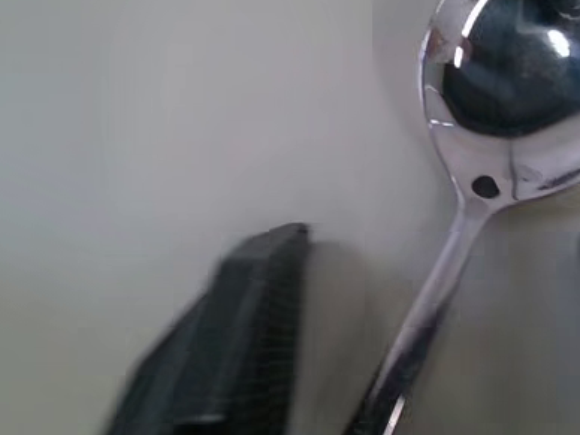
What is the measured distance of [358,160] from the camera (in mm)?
114

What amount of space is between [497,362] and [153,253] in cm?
6.3

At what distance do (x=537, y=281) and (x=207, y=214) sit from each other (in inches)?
2.41

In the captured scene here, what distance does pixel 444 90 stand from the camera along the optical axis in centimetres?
10.2

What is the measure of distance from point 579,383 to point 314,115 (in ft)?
0.227

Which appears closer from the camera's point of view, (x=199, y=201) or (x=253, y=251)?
(x=253, y=251)

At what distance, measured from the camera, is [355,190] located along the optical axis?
11.2 cm

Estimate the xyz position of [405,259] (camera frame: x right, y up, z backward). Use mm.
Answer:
(21, -7, -104)

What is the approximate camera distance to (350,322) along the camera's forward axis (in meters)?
0.099

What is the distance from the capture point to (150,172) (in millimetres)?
117

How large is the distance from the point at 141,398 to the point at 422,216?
0.061m

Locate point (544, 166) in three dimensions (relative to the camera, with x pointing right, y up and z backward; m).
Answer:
(0.044, 0.009, -0.097)

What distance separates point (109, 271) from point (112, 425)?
0.047 m

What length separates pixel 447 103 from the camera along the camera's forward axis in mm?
102

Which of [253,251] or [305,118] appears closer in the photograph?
[253,251]

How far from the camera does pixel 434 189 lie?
110 millimetres

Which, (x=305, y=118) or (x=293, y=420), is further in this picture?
(x=305, y=118)

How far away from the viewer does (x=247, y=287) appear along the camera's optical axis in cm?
7.4

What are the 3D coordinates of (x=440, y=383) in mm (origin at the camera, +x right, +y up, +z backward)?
(24, -27, -92)

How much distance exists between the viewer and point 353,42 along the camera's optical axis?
0.409ft

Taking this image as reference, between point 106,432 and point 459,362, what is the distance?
55 mm
